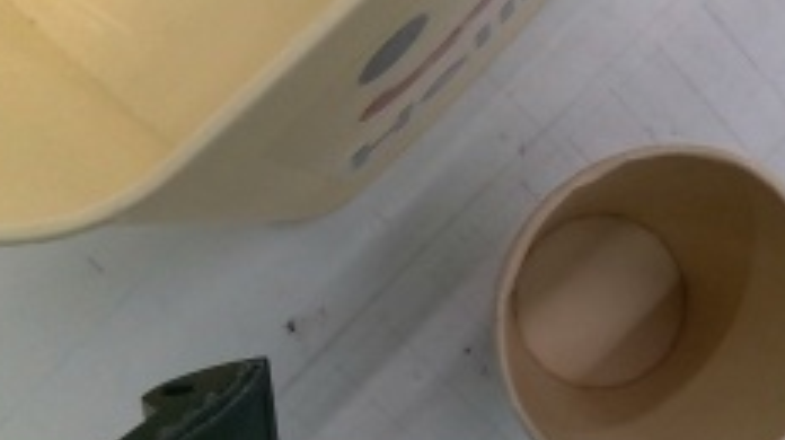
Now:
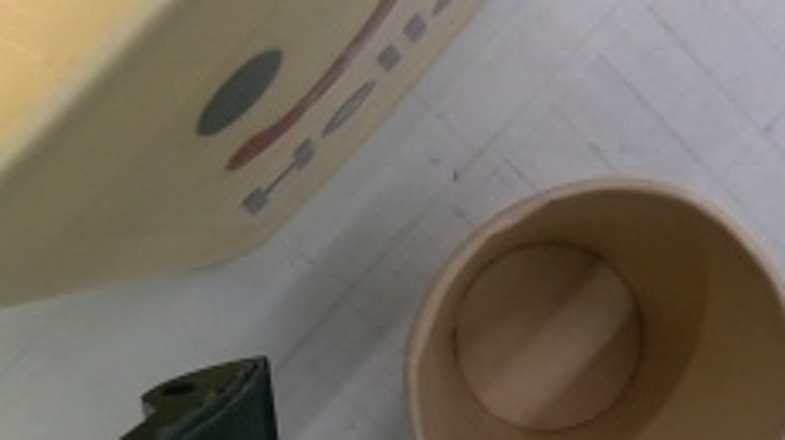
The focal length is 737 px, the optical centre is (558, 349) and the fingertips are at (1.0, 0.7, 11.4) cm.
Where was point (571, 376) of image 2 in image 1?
[619, 338]
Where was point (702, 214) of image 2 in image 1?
[756, 180]
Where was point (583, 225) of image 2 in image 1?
[642, 194]
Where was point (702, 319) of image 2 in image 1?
[745, 285]
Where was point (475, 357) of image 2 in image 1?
[532, 316]
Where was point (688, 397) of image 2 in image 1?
[730, 356]
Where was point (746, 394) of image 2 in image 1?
out of view
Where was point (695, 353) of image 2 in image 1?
[737, 316]
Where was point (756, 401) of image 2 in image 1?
out of view
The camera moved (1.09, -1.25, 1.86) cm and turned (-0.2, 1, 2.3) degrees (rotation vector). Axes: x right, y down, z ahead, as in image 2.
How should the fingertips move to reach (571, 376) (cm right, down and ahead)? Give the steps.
Same point in image 1: (619, 338)
Lens distortion: small
Corrected for the turn = (619, 338) rotated by (0.2, -1, -2.3) degrees = (606, 333)
Disparity in y = 333 - 376 = -43 px
Pixels from centre = 333 - 349 = -16 px
Depth = (focal length * move down - pixels from centre * move ahead) / disparity = (737 * (-1.25) - (-16) * 1.86) / (-43) = (-921.25 - (-29.76)) / (-43) = -891.49 / (-43) = 20.7 cm
Right of the camera = (x - centre x) * depth / focal length = (571 - 558) * 20.7 / 737 = 0.4 cm
Down from the camera = (y - centre y) * depth / focal length = (376 - 349) * 20.7 / 737 = 0.8 cm
Offset = (right, down, depth) - fingertips = (0.4, 0.8, 20.7) - (1.0, 0.7, 11.4) = (-0.6, 0.1, 9.3) cm
Is that point where the fingertips would close? no
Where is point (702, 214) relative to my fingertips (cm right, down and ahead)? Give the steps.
Same point in image 1: (756, 180)
Lens distortion: small
Corrected for the turn = (756, 180) rotated by (0.2, -1, -2.3) degrees = (735, 171)
Disparity in y = 171 - 214 = -43 px
Pixels from centre = 171 - 349 = -178 px
Depth = (focal length * move down - pixels from centre * move ahead) / disparity = (737 * (-1.25) - (-178) * 1.86) / (-43) = (-921.25 - (-331.08)) / (-43) = -590.17 / (-43) = 13.7 cm
Right of the camera = (x - centre x) * depth / focal length = (702 - 558) * 13.7 / 737 = 2.7 cm
Down from the camera = (y - centre y) * depth / focal length = (214 - 349) * 13.7 / 737 = -2.5 cm
Offset = (right, down, depth) - fingertips = (2.7, -2.5, 13.7) - (1.0, 0.7, 11.4) = (1.7, -3.2, 2.3) cm
Is that point where the fingertips would close? no
